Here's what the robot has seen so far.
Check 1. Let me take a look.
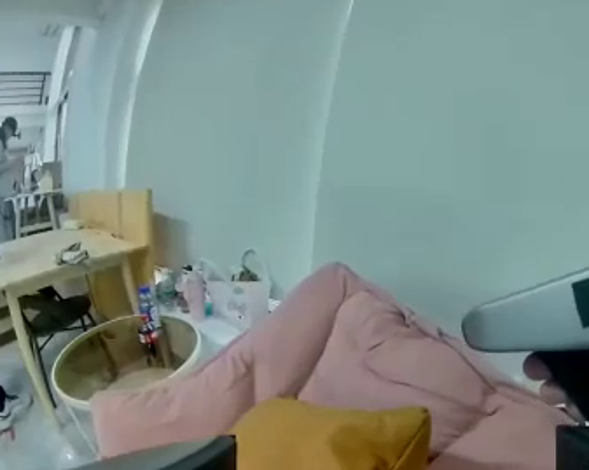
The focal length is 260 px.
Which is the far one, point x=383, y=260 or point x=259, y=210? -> point x=259, y=210
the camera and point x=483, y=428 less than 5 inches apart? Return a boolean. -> false
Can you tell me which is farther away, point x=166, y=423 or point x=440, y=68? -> point x=440, y=68
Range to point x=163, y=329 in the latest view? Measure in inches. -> 52.8 inches
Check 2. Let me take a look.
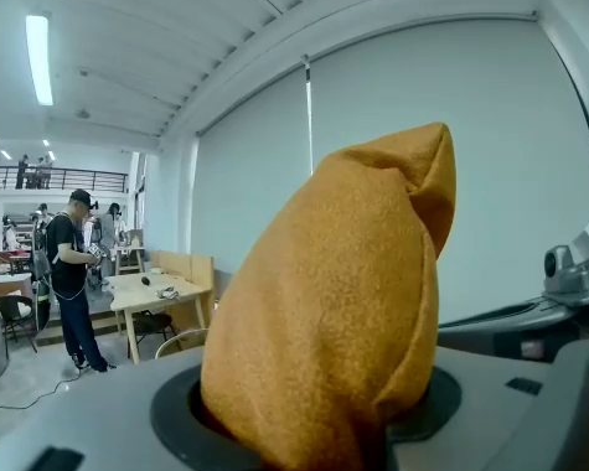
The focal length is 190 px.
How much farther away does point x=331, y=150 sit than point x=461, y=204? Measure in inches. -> 16.4 inches
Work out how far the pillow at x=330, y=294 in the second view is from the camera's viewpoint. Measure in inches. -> 2.3 inches
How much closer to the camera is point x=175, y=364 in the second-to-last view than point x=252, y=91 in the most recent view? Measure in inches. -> 9.8 inches
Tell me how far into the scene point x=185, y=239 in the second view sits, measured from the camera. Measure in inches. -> 83.0 inches
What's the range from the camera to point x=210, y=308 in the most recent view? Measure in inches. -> 60.3 inches
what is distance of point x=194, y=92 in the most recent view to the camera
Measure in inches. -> 71.1 inches
